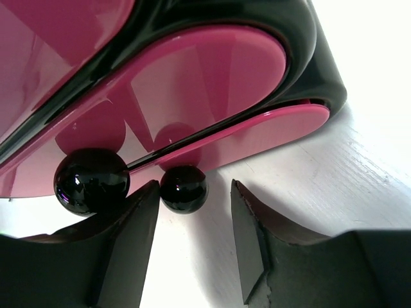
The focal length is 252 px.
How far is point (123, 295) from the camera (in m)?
0.08
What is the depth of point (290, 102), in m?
0.10
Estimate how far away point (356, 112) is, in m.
0.13
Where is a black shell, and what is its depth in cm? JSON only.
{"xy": [308, 38], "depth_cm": 6.8}
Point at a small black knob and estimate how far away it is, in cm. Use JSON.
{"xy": [183, 189], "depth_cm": 13.5}
